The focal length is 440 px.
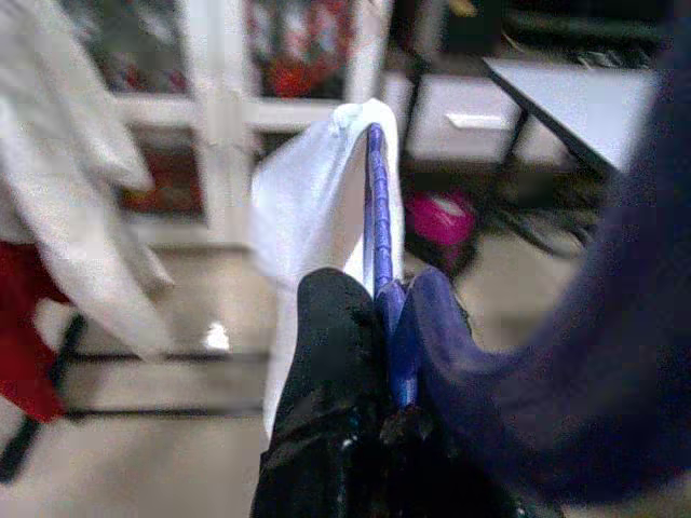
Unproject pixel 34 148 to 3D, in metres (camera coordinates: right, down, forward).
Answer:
(-0.352, -0.123, 0.486)

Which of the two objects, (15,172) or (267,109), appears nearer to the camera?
(15,172)

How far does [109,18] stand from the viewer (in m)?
0.932

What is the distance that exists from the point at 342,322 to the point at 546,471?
39 millimetres

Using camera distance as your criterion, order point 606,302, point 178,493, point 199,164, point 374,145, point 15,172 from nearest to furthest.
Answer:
point 606,302 < point 374,145 < point 15,172 < point 178,493 < point 199,164

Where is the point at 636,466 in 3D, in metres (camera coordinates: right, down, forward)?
(0.043, 0.031, 0.063)

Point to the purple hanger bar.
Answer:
[375,206]

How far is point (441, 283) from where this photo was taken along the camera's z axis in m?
0.078

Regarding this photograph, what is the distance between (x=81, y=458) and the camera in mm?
870

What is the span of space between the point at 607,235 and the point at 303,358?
0.051 metres

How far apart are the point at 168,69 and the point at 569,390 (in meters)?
1.123

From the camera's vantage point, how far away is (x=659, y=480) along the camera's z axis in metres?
0.064

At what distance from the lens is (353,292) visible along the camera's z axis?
0.091 metres

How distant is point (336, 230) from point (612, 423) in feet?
0.441

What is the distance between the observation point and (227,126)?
1.070 m

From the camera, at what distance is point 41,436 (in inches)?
35.22

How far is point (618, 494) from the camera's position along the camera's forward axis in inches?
2.52

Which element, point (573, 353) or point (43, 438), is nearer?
point (573, 353)
